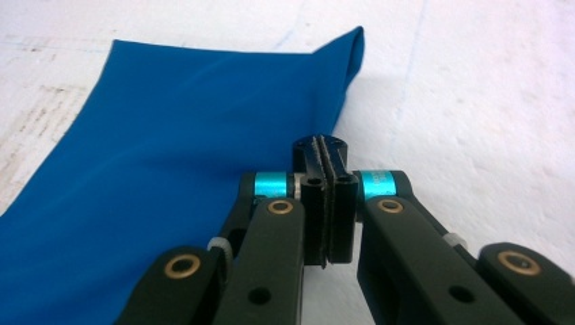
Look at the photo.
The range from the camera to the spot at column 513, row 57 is 5 in.
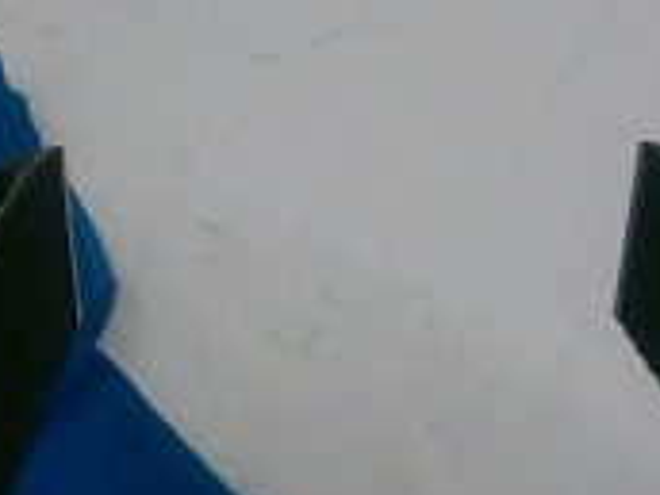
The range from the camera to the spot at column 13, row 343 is 3 in.
